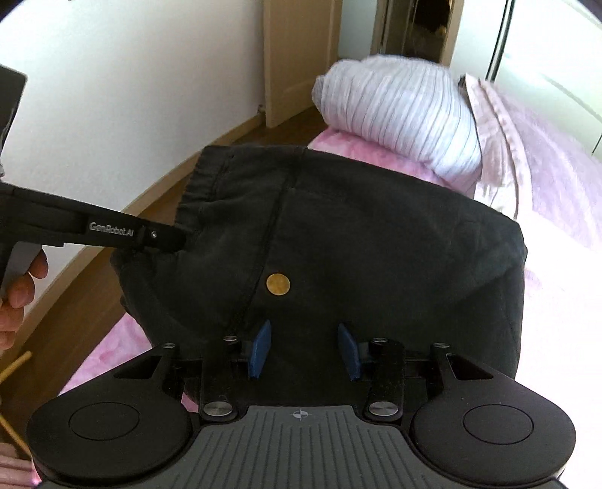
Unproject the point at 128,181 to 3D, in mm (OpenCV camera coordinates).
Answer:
(-723, -335, 1008)

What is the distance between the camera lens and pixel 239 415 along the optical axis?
0.058 metres

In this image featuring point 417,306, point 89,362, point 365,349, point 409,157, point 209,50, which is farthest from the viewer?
point 209,50

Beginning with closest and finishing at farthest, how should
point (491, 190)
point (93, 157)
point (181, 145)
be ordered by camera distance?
1. point (491, 190)
2. point (93, 157)
3. point (181, 145)

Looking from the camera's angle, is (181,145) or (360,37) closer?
(181,145)

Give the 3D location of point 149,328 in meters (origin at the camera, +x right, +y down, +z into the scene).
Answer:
(-0.089, 0.040, 0.149)

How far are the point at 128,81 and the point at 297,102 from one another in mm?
1024

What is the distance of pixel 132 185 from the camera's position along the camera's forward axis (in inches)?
40.66

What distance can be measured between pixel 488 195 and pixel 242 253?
369 mm

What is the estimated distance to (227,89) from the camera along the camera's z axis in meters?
1.157

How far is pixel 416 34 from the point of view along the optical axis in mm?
2200

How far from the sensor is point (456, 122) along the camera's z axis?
40.7 centimetres

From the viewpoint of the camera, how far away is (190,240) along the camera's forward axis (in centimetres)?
18.0

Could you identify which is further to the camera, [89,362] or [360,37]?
[360,37]

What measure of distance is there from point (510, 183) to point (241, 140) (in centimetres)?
137.3

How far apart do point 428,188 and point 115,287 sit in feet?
3.659

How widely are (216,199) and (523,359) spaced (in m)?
0.428

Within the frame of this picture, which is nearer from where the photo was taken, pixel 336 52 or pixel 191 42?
pixel 191 42

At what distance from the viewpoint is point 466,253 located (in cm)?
17.7

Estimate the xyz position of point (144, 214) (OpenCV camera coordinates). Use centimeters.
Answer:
(-69.4, -20.6, 111.9)

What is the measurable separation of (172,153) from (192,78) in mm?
356

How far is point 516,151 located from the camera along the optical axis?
0.325m

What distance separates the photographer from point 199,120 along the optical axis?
1147 millimetres
